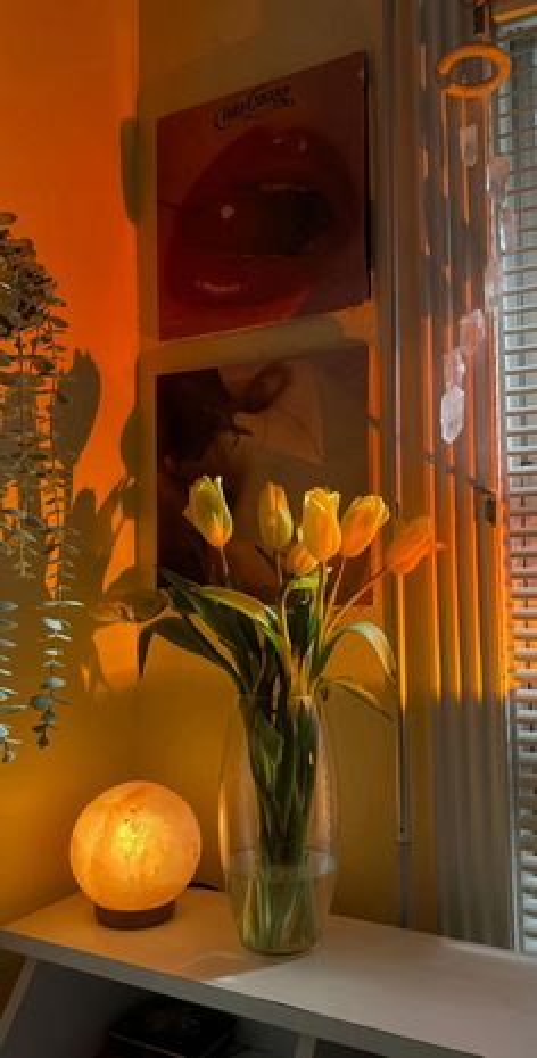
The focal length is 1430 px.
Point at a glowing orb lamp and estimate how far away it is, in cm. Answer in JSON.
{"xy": [135, 854], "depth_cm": 166.3}
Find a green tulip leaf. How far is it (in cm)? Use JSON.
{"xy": [244, 608], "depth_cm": 159.7}
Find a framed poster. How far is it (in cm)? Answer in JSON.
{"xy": [265, 203], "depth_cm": 187.0}
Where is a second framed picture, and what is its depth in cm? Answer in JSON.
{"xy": [251, 449], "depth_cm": 186.3}
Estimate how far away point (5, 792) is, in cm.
173.8
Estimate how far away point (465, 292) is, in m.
1.70
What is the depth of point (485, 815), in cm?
166.5
